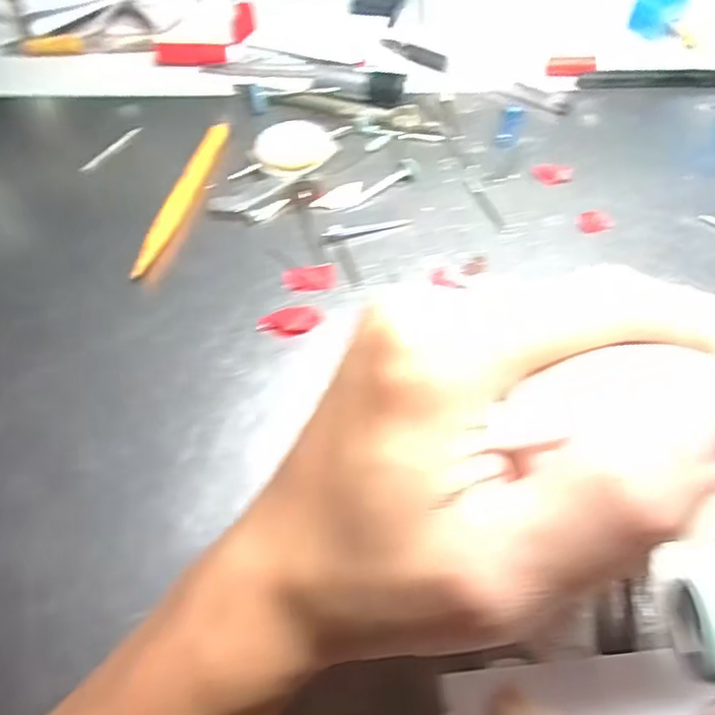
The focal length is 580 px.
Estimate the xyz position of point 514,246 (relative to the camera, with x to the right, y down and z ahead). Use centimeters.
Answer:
(7.7, -5.4, 28.7)

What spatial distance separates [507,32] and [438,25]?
0.04m

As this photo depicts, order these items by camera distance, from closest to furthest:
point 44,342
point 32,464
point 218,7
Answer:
1. point 32,464
2. point 44,342
3. point 218,7

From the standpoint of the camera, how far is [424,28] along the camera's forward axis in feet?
1.26

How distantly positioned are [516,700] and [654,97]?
13.80 inches

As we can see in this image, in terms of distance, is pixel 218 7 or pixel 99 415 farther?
pixel 218 7

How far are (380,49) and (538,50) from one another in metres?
0.10

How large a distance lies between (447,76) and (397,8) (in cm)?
7.2

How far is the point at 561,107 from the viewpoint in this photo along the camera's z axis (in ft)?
1.13

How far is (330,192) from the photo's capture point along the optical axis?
1.011 feet

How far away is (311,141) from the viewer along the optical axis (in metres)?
0.33

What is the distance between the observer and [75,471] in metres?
0.24

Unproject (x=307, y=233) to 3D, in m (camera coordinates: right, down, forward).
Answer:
(-0.025, -0.062, 0.295)

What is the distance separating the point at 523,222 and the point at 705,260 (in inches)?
3.40

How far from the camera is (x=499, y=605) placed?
9.7 cm

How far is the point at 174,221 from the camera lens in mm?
304

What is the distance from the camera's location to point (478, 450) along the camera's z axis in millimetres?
113

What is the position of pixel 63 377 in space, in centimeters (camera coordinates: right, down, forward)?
(-13.4, 0.9, 26.6)

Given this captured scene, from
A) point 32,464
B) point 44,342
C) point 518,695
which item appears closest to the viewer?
point 518,695

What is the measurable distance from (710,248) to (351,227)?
0.17 metres

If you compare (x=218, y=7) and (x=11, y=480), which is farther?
(x=218, y=7)

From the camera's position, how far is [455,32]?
1.246ft

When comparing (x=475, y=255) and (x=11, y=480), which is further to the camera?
(x=475, y=255)
